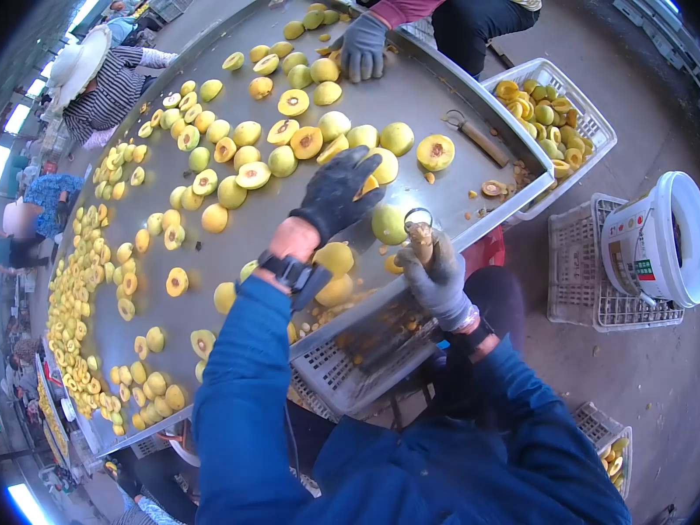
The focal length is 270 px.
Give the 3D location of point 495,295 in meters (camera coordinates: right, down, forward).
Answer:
(0.235, 0.052, 0.389)

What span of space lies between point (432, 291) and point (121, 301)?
804 mm

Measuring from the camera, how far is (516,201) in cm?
34.6

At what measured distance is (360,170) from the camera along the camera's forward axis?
34.5 cm

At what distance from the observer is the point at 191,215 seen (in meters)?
0.565

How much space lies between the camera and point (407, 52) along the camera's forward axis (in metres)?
0.458

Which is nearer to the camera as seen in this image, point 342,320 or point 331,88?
point 342,320

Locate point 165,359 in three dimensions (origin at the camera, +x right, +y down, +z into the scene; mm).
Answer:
(-496, 254, 563)

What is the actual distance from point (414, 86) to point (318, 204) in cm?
43.2

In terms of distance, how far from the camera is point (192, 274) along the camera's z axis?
541 mm

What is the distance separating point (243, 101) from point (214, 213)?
32.1 centimetres

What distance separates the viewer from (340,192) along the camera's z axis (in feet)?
1.085

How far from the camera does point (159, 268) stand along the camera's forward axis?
58.6 centimetres

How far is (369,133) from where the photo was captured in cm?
44.0

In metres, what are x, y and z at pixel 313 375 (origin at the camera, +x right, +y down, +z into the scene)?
(-0.086, 0.265, 0.591)

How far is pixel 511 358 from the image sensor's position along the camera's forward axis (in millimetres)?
303

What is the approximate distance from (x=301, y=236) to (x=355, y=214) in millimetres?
80

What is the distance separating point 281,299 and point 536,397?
359 mm

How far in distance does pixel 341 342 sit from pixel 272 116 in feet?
2.225
